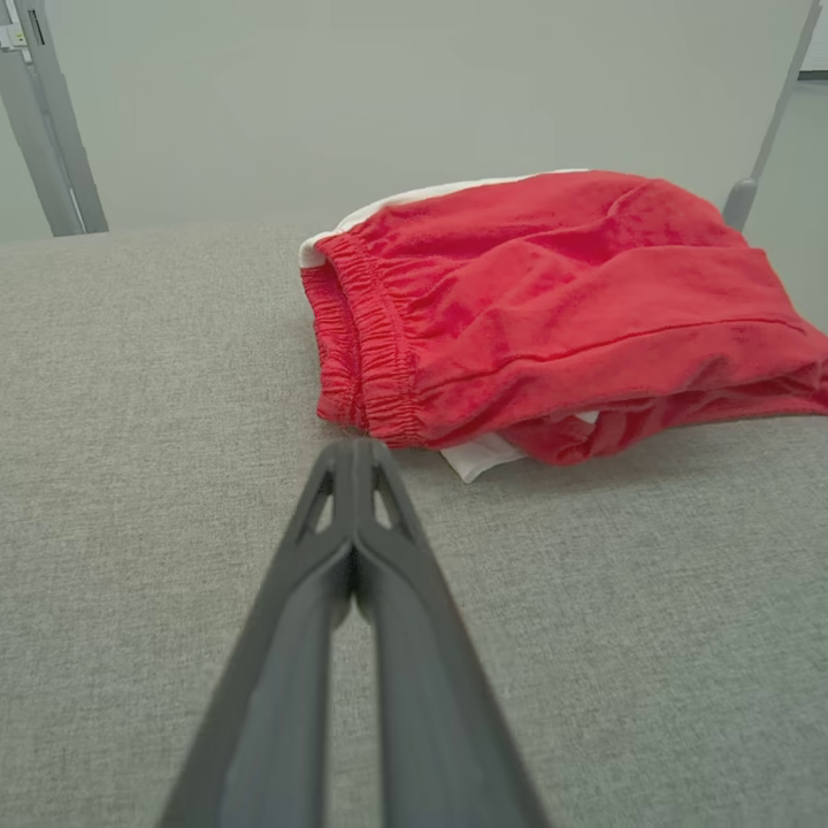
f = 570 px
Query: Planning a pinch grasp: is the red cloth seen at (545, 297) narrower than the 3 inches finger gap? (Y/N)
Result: N
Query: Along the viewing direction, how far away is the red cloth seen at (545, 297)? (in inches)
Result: 7.9
